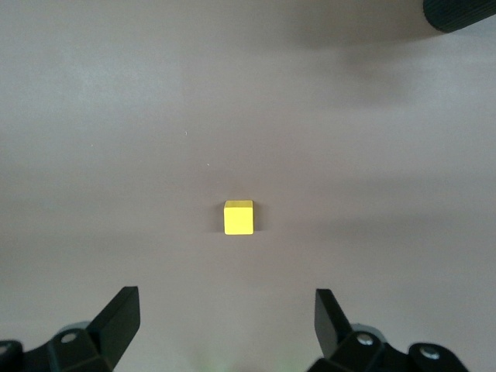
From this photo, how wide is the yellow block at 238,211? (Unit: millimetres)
49 mm
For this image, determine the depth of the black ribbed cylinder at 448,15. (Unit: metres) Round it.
0.44 m
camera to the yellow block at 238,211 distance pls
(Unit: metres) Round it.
0.51 m
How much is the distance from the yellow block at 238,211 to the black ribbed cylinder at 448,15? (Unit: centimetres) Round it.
44 cm
